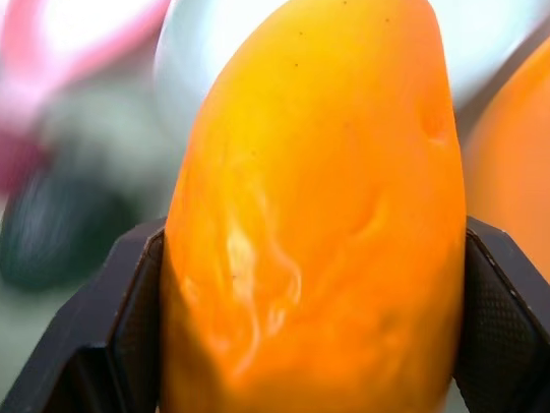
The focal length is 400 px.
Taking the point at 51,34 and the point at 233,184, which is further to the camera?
the point at 51,34

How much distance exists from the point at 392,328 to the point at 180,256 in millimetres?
36

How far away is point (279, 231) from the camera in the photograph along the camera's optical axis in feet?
0.199

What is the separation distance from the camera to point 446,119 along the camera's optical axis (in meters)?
0.079

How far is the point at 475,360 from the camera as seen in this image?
0.072 metres

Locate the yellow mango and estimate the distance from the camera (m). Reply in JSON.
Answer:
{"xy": [317, 215], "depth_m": 0.061}

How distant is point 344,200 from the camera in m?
0.062

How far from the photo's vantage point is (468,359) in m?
0.074

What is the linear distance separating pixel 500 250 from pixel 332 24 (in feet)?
0.166

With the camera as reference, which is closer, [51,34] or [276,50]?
[276,50]

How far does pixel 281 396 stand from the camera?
5.8 centimetres

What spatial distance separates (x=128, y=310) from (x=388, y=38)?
67 millimetres

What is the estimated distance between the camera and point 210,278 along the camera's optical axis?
6.3cm

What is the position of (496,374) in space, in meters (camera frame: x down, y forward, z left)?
(0.027, 0.067, -0.036)

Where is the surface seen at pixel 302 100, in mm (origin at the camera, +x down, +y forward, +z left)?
(-18, 66, -5)

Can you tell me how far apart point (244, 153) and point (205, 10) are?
0.198 metres

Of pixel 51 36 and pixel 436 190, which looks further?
pixel 51 36

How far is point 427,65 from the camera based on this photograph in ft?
0.258
